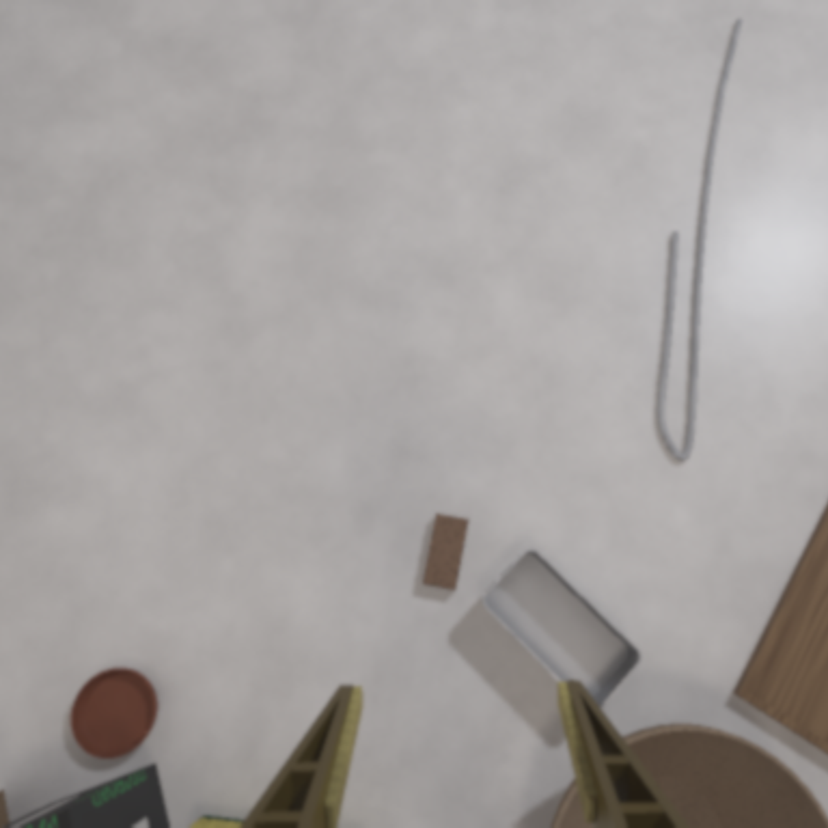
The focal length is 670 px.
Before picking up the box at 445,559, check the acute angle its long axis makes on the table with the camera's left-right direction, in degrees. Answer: 78
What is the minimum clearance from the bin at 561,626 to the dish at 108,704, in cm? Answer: 22.9
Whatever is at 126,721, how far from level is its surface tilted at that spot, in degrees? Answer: 0
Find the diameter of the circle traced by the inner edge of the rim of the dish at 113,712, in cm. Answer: 5.3
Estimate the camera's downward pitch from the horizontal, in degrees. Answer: 74
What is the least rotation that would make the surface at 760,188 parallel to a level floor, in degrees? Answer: 0
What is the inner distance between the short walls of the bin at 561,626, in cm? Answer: 10.1
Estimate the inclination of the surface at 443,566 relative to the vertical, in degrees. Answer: 90
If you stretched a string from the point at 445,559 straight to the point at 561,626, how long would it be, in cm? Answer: 9.5
